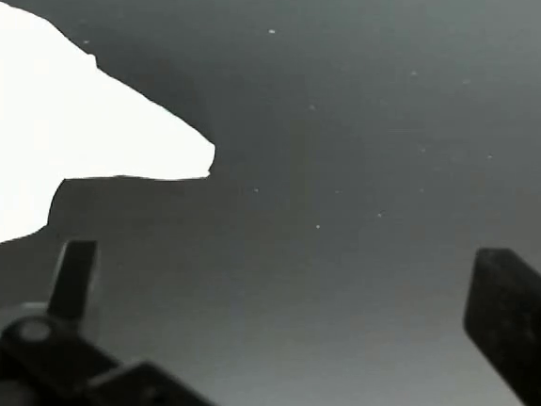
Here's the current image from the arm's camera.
Camera distance of point (44, 61)?
About 0.417 m
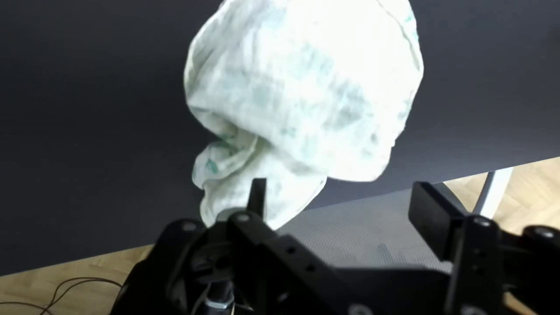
Camera distance of point (180, 188)?
About 0.452 m
